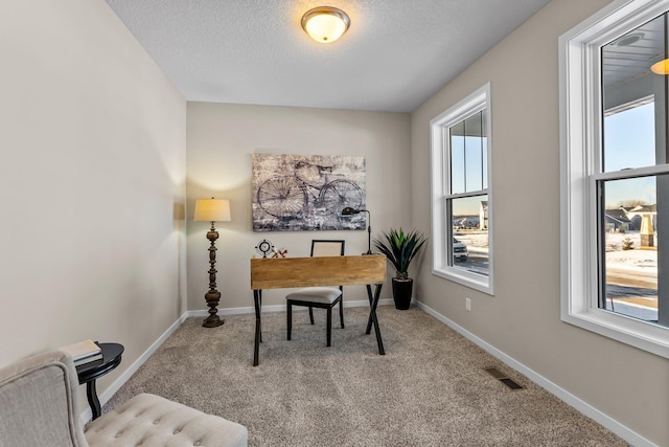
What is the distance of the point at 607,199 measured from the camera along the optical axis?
198 cm

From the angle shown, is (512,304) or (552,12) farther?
(512,304)

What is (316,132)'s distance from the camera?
422 cm

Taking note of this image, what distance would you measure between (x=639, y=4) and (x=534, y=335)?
2.03 m

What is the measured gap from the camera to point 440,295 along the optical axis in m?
3.70

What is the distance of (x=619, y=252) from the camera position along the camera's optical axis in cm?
193

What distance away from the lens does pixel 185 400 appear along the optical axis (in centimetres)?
212

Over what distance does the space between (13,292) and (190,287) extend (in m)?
2.61

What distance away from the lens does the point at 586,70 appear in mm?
2049

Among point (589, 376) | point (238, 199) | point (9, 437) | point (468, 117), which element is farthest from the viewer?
point (238, 199)

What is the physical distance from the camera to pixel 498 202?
108 inches

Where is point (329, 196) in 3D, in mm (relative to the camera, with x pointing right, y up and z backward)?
(-60, 346, -4211)

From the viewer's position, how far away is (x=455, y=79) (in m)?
3.34

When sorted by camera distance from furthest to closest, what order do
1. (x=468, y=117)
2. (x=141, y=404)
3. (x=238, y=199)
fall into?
(x=238, y=199) → (x=468, y=117) → (x=141, y=404)

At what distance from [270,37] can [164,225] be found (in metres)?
1.96

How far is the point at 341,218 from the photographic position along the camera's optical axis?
4.25 meters

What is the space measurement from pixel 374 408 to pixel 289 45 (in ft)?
8.91

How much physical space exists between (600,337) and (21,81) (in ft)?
10.4

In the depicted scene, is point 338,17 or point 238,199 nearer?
point 338,17

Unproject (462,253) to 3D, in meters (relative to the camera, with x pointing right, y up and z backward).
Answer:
(1.38, -0.33, -3.57)

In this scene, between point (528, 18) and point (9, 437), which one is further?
point (528, 18)

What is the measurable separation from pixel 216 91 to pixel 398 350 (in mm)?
3231

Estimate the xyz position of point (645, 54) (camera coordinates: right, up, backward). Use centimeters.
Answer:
(169, 92, -180)
